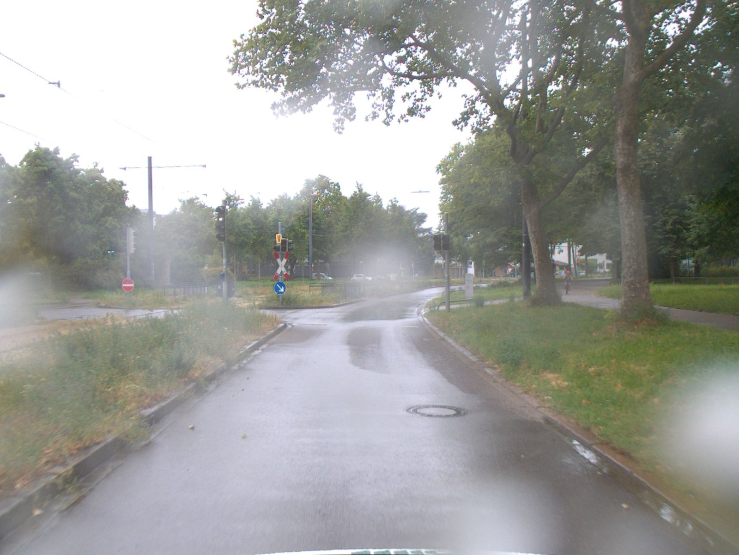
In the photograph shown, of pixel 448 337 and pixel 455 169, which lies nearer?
pixel 448 337

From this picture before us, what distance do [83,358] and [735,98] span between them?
20374mm

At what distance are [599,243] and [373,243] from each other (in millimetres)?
16084

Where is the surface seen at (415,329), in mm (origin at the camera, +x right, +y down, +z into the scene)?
(1334, 1456, 21659)

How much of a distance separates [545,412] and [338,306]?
28.6 metres

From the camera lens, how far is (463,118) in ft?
73.8

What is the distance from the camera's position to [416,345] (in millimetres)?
17000

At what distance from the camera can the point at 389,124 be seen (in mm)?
23263

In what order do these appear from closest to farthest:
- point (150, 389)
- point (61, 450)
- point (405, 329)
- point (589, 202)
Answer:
1. point (61, 450)
2. point (150, 389)
3. point (405, 329)
4. point (589, 202)

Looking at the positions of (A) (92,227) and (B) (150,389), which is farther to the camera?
(A) (92,227)

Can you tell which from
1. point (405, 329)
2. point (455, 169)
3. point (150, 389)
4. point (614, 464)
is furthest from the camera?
point (455, 169)

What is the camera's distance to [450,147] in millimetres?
77005

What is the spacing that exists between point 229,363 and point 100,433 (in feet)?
20.7

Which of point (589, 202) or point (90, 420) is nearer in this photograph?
point (90, 420)

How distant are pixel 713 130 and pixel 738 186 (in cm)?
201

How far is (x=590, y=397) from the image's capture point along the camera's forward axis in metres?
8.60

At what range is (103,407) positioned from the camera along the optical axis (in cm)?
763

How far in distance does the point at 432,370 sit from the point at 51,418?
277 inches

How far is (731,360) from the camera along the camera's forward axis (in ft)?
33.3

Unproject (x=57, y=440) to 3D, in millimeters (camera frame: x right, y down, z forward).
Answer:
(-2594, 1291, 6225)

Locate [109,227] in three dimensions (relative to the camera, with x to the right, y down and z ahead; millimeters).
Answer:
(-19341, -3569, 55492)

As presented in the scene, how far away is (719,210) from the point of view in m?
24.8

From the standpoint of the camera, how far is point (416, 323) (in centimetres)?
2485
